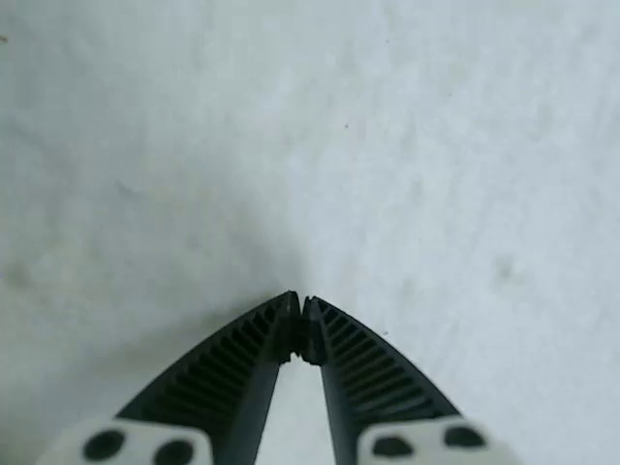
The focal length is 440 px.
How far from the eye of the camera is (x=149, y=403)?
8.6cm

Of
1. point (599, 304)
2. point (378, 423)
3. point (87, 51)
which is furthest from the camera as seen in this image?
point (599, 304)

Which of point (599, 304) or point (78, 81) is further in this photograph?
point (599, 304)

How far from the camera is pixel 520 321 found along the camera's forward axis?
15.0 centimetres

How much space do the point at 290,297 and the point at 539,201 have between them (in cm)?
8.9

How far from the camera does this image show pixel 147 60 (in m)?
0.117

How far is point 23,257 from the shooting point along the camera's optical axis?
115 millimetres

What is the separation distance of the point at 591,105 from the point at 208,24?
12.4 centimetres

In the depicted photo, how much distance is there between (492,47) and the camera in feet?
0.449

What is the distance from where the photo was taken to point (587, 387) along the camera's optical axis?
0.527ft

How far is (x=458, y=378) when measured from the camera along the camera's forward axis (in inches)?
5.78

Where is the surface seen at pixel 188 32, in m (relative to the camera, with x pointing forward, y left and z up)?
(0.118, 0.036, 0.054)

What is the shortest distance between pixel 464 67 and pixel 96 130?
0.108m

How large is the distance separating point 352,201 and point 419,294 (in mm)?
38

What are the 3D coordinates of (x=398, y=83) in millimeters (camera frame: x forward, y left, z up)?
(131, -23, 45)

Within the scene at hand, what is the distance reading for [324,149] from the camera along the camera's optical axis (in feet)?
0.420

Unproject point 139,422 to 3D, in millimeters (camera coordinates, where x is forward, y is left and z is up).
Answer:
(81, 34, -35)

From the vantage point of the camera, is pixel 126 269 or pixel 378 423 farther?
pixel 126 269

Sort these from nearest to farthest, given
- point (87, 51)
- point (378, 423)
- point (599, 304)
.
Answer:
point (378, 423) → point (87, 51) → point (599, 304)

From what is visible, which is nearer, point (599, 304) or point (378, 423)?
point (378, 423)

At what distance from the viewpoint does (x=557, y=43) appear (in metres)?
0.141

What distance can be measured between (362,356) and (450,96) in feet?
0.279

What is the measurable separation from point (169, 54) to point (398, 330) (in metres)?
0.105
